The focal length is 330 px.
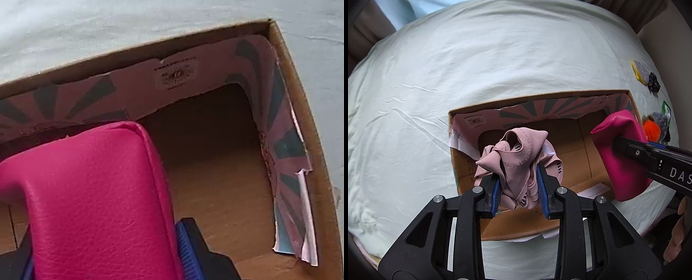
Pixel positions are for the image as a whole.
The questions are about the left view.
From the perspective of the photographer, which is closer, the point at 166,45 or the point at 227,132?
the point at 166,45

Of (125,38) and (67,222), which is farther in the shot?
(125,38)

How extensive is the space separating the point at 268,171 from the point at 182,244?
15.5 cm

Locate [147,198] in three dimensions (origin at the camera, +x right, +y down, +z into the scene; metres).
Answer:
(-0.007, 0.018, 0.099)

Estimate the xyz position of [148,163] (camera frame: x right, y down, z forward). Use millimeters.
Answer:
(-8, 8, 106)

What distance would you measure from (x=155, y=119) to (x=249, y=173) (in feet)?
0.276

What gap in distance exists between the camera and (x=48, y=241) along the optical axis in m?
0.088

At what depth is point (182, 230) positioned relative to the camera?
105mm

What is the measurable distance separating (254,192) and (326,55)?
0.133 meters

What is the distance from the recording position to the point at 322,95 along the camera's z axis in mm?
250

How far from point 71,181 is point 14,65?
21.6 centimetres

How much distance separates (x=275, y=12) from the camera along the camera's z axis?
0.260 metres

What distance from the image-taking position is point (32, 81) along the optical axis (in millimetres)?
166

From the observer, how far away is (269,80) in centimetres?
19.1

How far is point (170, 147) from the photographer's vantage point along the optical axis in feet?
0.815

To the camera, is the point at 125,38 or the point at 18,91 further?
the point at 125,38

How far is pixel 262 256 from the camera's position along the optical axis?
0.236 m

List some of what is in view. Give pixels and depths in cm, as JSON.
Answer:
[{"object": "box", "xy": [310, 154], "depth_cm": 16.1}, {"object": "pink pouch", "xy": [105, 260], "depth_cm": 8.8}]
